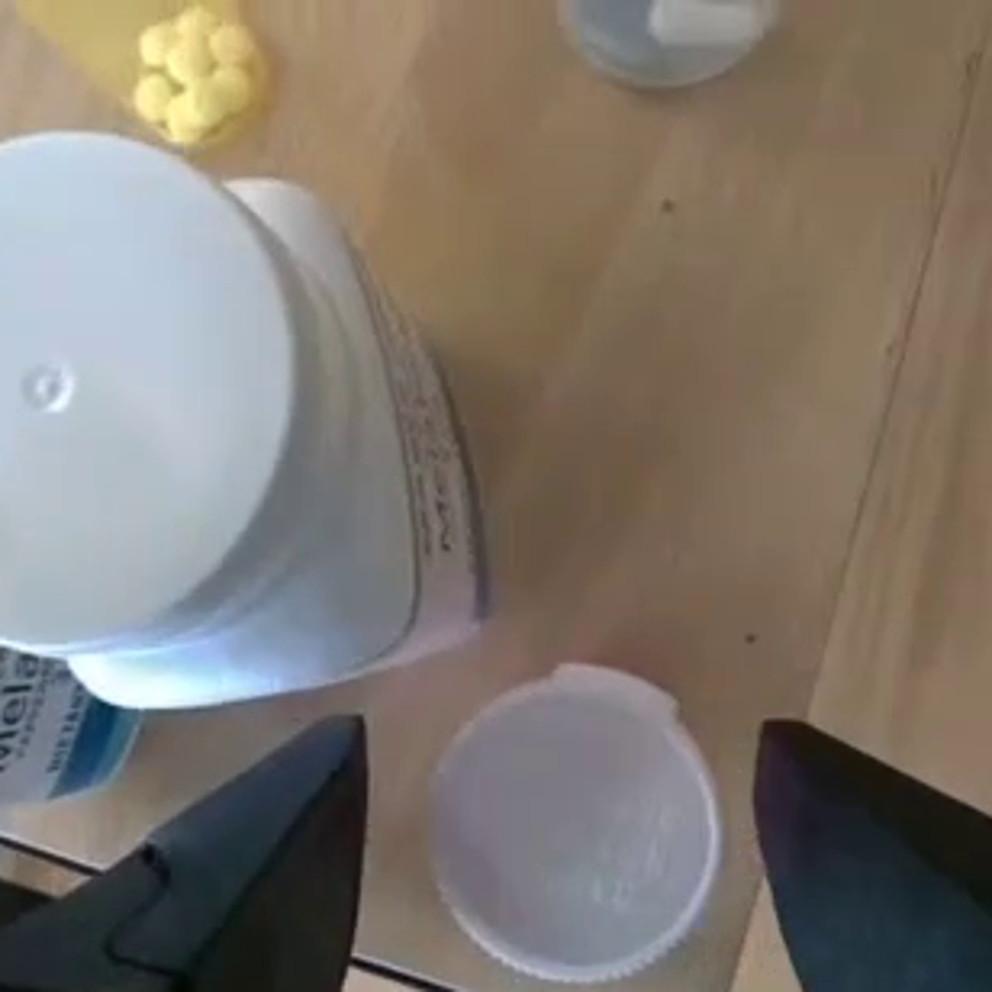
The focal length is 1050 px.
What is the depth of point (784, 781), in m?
0.098
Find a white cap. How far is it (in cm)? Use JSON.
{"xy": [69, 343], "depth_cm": 7.7}
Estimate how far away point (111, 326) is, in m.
0.076
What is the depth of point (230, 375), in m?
0.075
